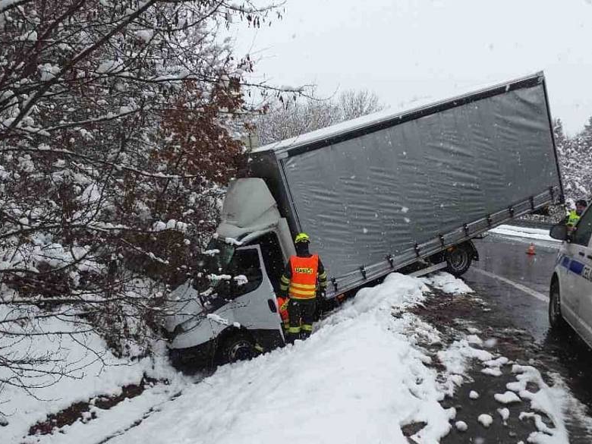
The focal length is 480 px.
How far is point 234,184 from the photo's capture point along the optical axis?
8.44 m

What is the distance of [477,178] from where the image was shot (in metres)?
9.29

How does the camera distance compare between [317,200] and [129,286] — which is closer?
[129,286]

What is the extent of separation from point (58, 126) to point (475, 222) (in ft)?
25.6

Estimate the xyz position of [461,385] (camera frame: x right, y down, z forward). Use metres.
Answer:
(1.63, 1.62, 4.74)

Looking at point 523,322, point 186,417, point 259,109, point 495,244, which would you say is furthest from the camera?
point 495,244

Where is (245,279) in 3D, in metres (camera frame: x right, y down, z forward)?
(-0.72, 0.82, 6.83)

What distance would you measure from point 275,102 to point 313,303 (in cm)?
348

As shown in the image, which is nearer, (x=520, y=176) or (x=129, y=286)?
(x=129, y=286)

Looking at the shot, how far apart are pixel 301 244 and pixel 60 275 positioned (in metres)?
3.72

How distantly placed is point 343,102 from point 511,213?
3338 centimetres

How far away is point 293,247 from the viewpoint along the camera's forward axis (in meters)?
7.79

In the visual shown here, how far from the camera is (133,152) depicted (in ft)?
24.7

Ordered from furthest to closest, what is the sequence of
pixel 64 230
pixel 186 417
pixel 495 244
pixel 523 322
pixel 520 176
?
pixel 495 244 > pixel 520 176 > pixel 523 322 > pixel 186 417 > pixel 64 230

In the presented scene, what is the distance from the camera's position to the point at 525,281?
10211 millimetres

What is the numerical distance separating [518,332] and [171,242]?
4.83 meters

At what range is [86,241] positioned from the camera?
416 centimetres

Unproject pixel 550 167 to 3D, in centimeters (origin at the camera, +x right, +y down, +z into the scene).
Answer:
(530, -114, 999)

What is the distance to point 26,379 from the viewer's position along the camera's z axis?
7468mm

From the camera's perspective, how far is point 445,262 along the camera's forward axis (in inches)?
383

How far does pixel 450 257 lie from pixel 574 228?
372cm

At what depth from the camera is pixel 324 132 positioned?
8.46m
